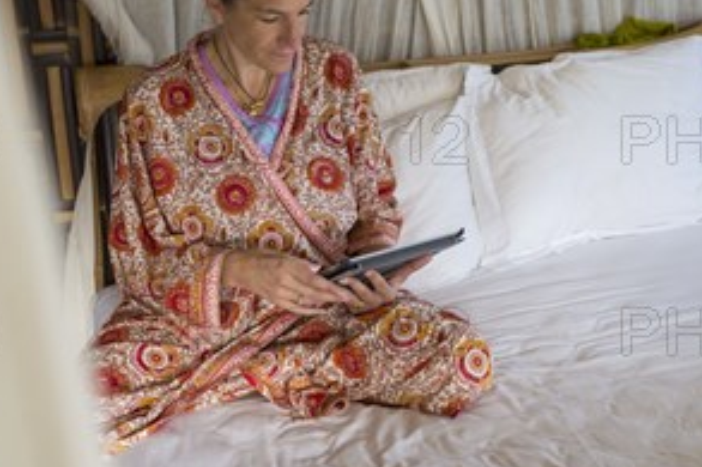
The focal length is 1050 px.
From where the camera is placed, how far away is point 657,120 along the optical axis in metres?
2.53

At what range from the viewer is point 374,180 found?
2.07 m

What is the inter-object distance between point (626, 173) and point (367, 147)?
784mm

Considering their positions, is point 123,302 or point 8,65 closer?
point 8,65

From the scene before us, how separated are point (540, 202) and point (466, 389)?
0.75 m

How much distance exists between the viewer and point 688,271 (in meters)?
2.32

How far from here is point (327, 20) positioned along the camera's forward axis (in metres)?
2.67

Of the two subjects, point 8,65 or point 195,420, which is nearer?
point 8,65

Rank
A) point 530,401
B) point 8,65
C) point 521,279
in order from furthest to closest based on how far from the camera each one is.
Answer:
point 521,279 → point 530,401 → point 8,65

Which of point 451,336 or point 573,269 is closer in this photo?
point 451,336

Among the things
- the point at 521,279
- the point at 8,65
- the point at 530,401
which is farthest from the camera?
the point at 521,279

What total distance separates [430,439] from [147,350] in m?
0.51

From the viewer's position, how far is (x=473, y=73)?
2560 millimetres

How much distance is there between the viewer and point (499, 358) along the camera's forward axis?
2016 millimetres

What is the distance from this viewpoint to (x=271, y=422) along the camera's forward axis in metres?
1.83

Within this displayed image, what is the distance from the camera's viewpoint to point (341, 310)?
6.51 feet

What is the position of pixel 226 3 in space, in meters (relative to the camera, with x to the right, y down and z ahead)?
(-0.22, -0.41, 1.89)

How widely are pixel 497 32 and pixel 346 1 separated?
0.41m

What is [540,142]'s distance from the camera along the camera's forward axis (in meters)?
2.46

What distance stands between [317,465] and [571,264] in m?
0.96

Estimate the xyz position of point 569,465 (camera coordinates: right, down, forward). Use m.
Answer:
(0.33, 0.36, 1.61)

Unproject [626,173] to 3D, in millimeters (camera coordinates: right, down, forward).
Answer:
(666, -145, 2525)

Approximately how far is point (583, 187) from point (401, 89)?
493mm
